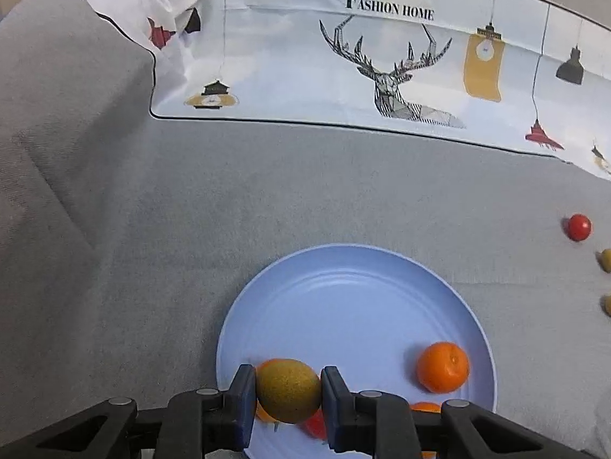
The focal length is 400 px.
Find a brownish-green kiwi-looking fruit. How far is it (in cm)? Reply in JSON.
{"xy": [288, 391], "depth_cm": 13.0}
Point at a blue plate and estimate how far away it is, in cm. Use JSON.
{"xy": [346, 290], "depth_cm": 30.1}
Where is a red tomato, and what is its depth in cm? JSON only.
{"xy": [578, 227], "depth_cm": 37.0}
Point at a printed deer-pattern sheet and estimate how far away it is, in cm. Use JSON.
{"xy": [410, 58], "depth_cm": 49.3}
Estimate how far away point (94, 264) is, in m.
0.289
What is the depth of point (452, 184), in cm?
40.0
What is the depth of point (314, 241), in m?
0.337
